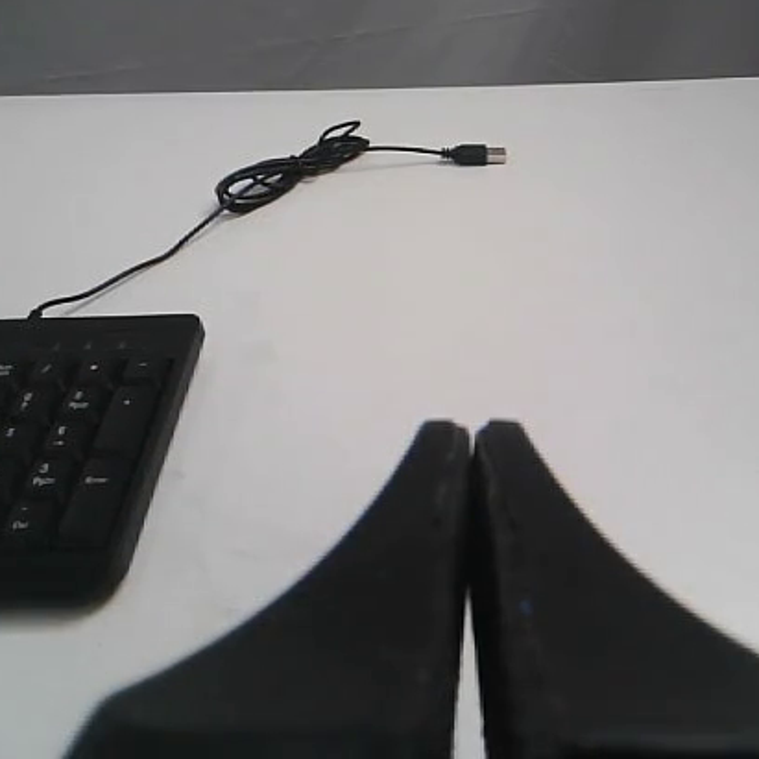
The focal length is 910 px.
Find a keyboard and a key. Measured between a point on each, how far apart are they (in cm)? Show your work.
Keyboard: pixel (23, 431), depth ≈ 33.9 cm
Key: pixel (93, 510), depth ≈ 31.1 cm
Gap in the image plane ≈ 4.3 cm
Depth gap = 33.9 - 31.1 = 2.8 cm
Straight-line distance = √(gap in the image plane² + depth gap²) = √(4.3² + 2.8²) = 5.1 cm
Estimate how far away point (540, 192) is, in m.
0.54
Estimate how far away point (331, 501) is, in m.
0.34
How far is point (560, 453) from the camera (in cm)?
35.8
